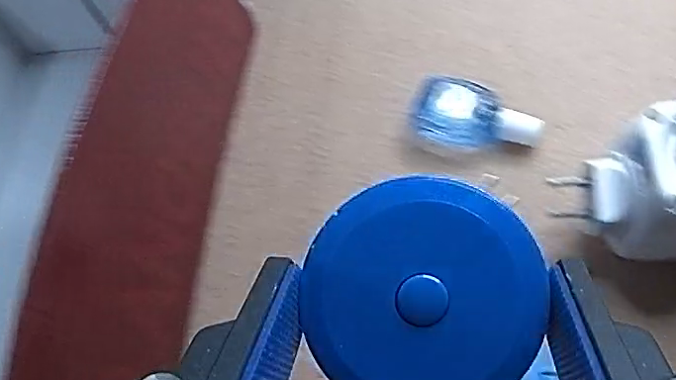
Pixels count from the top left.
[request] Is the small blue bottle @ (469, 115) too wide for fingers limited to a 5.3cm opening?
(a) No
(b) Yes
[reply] (a) No
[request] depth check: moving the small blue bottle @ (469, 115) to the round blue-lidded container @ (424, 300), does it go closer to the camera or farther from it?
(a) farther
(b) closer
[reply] (b) closer
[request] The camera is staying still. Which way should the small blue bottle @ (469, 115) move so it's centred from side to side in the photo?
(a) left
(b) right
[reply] (a) left
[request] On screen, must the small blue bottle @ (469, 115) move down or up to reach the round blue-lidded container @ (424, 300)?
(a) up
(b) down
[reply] (b) down
